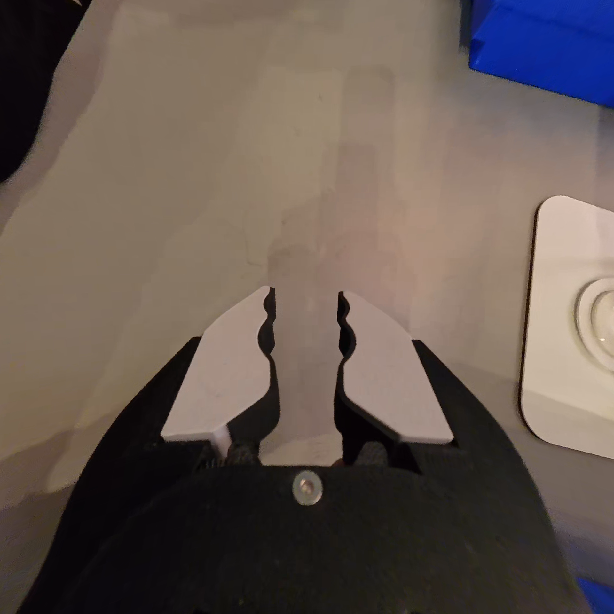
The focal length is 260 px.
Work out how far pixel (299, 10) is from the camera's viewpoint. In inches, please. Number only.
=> 9.7
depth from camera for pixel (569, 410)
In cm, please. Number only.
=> 21.4
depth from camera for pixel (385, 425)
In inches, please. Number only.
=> 2.6
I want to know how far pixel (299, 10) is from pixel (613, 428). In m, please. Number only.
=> 0.469
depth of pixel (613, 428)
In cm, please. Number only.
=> 21.6
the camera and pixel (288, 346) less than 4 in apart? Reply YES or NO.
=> NO
